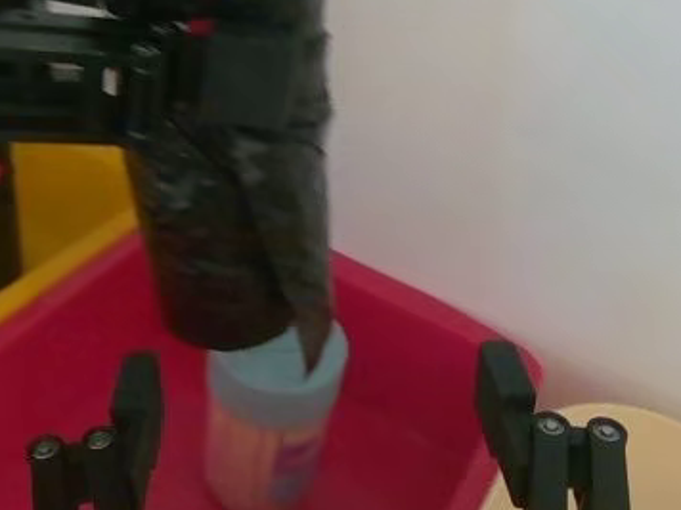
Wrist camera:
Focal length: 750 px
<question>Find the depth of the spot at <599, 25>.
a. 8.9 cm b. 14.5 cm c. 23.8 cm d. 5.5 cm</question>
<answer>c</answer>
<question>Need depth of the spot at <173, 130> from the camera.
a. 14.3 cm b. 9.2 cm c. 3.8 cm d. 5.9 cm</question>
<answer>a</answer>
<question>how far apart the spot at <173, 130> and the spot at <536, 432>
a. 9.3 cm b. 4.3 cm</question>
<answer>a</answer>
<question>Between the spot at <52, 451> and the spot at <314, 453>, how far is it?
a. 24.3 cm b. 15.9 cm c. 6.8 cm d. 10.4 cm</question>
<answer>b</answer>
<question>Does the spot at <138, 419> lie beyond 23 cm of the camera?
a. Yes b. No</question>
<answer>b</answer>
